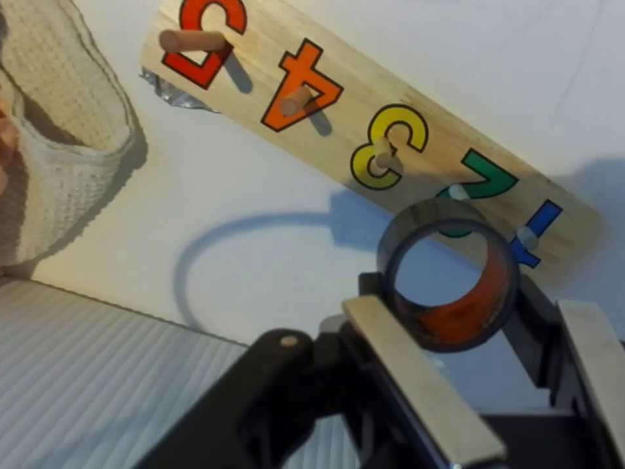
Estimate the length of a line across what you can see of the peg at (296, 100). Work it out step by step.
Real size ≈ 1.5 cm
Edges: (282, 111), (310, 90)
Apparent size = √((310 - 282)² + (111 - 90)²) = 35 px
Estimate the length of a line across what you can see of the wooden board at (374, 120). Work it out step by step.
Real size ≈ 5.3 cm
Edges: (338, 181), (399, 79)
Apparent size = √((399 - 338)² + (181 - 79)²) = 119 px
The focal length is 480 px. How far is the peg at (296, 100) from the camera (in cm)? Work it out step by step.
Depth = focal length × real size / apparent size = 480 × 1.5 / 35 = 20.6 cm
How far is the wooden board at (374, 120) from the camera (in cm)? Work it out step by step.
Depth = focal length × real size / apparent size = 480 × 5.3 / 119 = 21.4 cm
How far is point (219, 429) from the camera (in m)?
0.08
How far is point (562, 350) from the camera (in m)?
0.13
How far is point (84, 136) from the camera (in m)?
0.23
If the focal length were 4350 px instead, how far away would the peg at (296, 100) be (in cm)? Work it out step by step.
Depth = focal length × real size / apparent size = 4350 × 1.5 / 35 = 186.4 cm
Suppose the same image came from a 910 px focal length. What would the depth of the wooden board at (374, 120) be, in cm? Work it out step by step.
Depth = focal length × real size / apparent size = 910 × 5.3 / 119 = 40.5 cm
